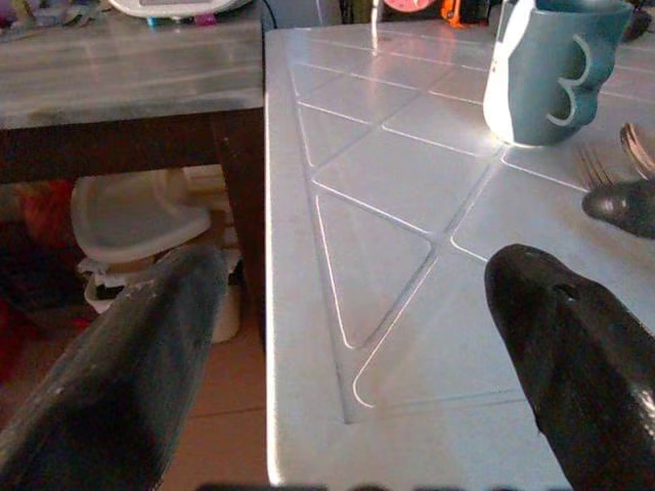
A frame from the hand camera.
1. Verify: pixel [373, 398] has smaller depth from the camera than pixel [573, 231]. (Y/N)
Y
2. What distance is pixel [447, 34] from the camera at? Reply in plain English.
Around 59.6 cm.
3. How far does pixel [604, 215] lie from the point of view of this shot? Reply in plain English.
Roughly 22.2 cm from the viewpoint.
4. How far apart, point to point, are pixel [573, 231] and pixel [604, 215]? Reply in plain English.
Close to 1.8 cm.
